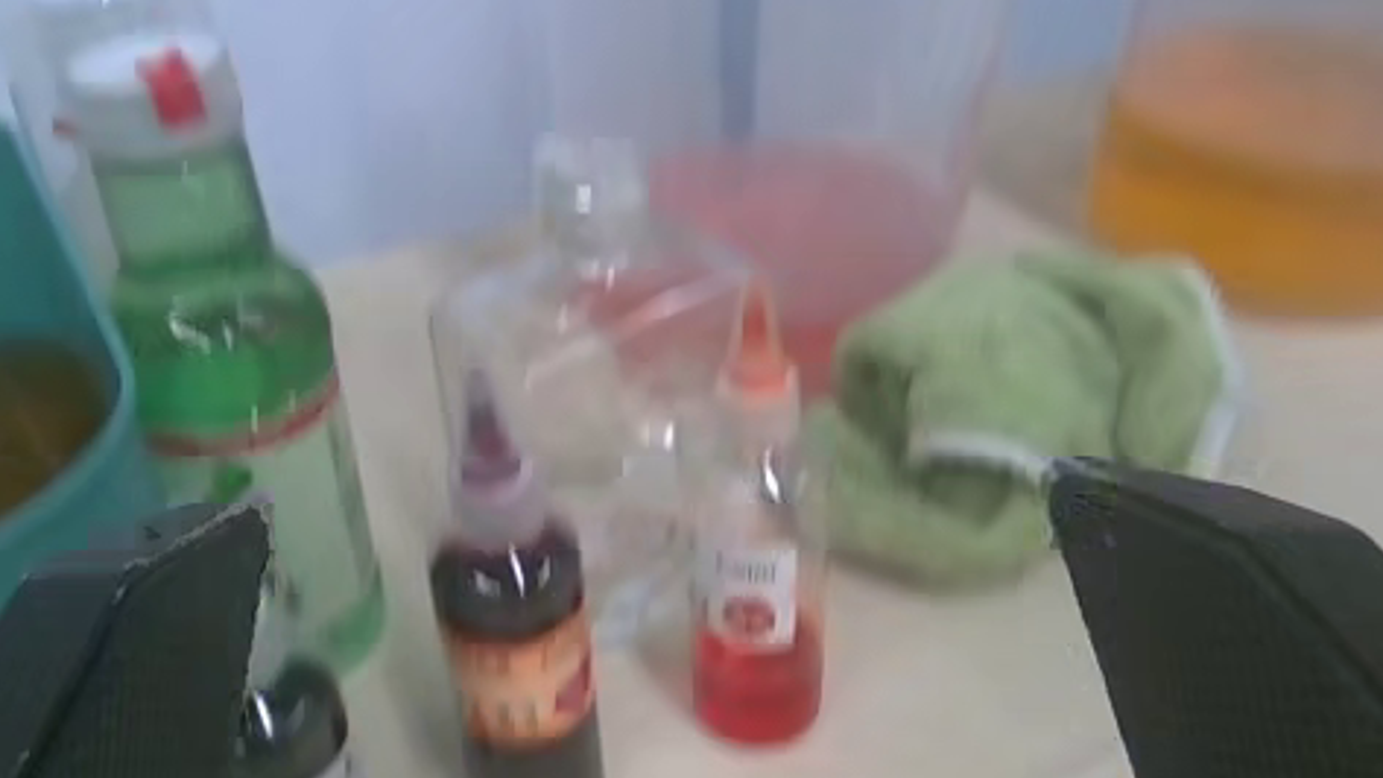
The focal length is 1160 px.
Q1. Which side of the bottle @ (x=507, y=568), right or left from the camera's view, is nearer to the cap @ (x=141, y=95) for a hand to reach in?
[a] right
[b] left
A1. [b] left

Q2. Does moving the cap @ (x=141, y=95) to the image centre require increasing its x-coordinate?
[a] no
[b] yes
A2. [b] yes

